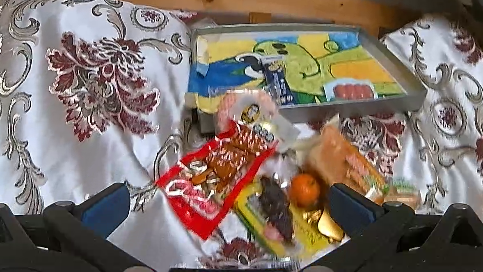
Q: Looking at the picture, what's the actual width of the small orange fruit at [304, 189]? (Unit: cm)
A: 3.7 cm
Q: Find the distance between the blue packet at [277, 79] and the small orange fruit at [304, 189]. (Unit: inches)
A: 8.0 in
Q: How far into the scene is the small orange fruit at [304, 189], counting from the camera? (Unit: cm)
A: 31.8 cm
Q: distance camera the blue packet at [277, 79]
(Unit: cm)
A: 47.0 cm
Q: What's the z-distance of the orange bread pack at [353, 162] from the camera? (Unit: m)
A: 0.298 m
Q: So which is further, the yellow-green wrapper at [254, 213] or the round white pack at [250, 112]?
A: The round white pack
